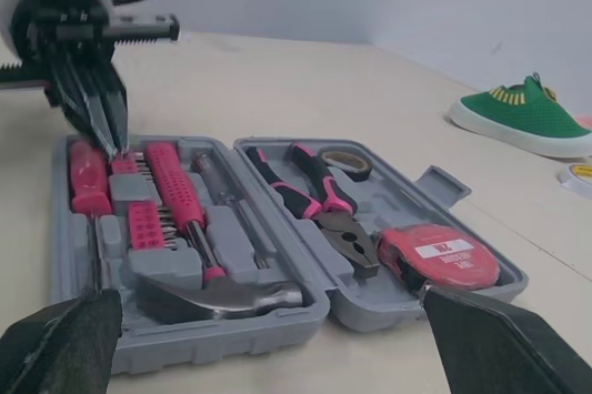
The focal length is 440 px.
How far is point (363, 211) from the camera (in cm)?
29.2
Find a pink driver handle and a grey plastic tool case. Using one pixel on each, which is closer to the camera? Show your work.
Pink driver handle: pixel (179, 193), depth ≈ 26.0 cm
Grey plastic tool case: pixel (292, 251), depth ≈ 23.1 cm
Compare the depths: 23.1 < 26.0
Answer: grey plastic tool case
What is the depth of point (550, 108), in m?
0.510
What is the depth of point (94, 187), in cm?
24.5
